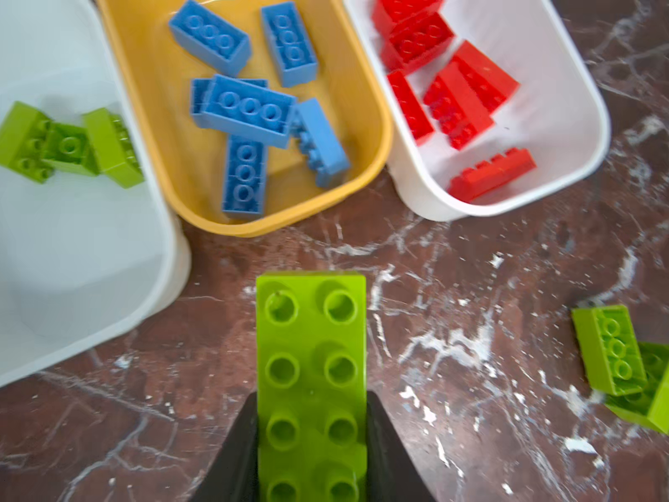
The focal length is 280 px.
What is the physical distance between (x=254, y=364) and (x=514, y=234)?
0.263 m

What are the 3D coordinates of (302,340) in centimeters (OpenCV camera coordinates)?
(-0.9, 2.3, 7.7)

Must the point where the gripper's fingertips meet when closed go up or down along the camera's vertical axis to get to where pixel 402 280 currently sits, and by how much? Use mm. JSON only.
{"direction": "up", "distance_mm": 26}

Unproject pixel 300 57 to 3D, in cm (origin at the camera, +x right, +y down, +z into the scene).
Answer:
(-3.1, -16.1, 24.8)

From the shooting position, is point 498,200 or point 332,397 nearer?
point 332,397

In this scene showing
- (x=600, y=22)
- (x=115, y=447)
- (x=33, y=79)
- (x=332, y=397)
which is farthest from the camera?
(x=600, y=22)

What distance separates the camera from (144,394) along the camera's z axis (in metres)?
0.209

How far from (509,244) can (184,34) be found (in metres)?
0.340

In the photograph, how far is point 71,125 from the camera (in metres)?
0.206

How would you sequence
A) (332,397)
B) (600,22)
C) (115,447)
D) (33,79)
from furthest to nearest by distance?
(600,22)
(33,79)
(115,447)
(332,397)

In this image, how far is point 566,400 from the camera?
0.854ft

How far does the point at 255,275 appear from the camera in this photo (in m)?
0.236

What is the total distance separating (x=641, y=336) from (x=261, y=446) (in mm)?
366

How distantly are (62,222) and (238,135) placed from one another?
0.160 m

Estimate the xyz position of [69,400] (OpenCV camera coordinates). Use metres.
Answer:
(-0.203, 0.107, 0.201)

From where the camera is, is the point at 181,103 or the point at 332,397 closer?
the point at 332,397

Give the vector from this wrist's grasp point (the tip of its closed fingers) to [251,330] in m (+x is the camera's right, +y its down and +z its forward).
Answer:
(-0.061, 0.011, 0.135)

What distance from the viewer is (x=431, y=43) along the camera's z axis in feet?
0.907

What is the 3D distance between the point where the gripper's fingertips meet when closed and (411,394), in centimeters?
17.4

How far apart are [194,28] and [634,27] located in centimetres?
47.6

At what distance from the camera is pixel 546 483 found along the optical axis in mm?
245

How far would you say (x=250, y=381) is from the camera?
0.732 ft

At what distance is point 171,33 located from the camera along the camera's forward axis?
253mm

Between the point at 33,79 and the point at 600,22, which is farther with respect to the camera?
the point at 600,22

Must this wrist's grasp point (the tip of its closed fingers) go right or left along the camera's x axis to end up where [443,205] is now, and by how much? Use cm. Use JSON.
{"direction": "right", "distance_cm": 8.5}

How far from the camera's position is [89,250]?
216 millimetres

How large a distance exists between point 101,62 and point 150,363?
24.5cm
